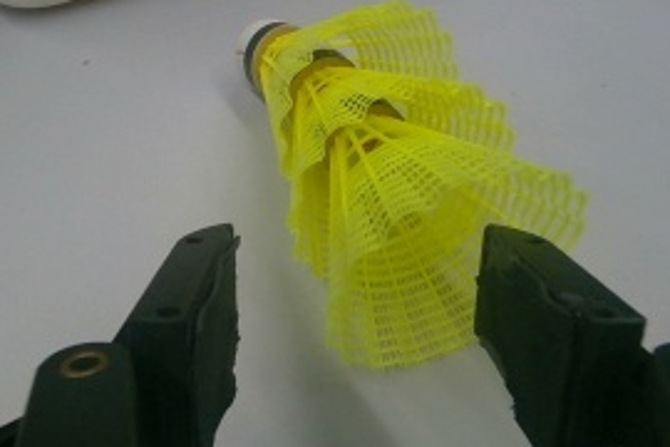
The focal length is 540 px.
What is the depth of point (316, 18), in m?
0.241
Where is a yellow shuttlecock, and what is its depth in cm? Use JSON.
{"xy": [405, 175], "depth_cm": 12.1}
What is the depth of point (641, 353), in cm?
7.1
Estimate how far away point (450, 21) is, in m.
0.240
